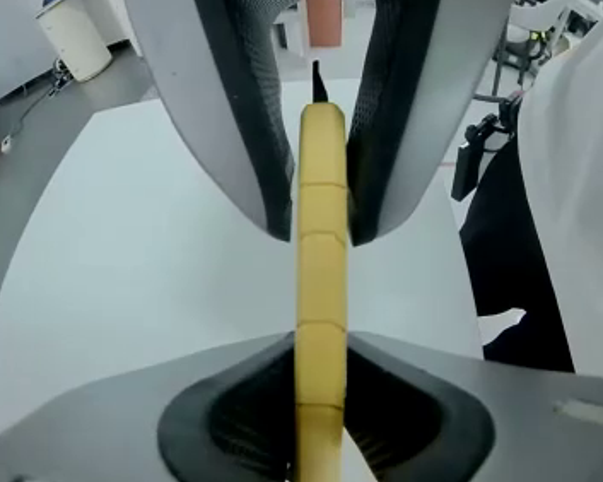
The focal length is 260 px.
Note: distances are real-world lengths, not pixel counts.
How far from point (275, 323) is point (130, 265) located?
0.573 feet

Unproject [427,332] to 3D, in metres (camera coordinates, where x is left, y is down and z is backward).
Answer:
(-0.100, 0.076, -0.192)

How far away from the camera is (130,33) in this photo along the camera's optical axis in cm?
139.6

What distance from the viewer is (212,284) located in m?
0.237

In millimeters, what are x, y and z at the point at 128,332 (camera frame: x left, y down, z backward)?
(166, 93, -223)

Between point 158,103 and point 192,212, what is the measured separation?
0.270m

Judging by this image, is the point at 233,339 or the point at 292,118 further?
the point at 292,118

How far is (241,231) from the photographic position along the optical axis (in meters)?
0.257

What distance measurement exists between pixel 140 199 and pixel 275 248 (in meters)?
0.194

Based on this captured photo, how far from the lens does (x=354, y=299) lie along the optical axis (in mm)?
213

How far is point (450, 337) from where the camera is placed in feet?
0.613

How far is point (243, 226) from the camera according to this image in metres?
0.260

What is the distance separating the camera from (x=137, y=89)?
4.552 feet

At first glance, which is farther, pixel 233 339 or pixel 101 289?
pixel 101 289

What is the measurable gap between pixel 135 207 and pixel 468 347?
0.378 metres

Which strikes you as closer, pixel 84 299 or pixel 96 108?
pixel 84 299

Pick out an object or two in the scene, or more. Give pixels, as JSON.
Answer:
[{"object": "yellow handle", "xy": [320, 289]}]

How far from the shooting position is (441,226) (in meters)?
0.227
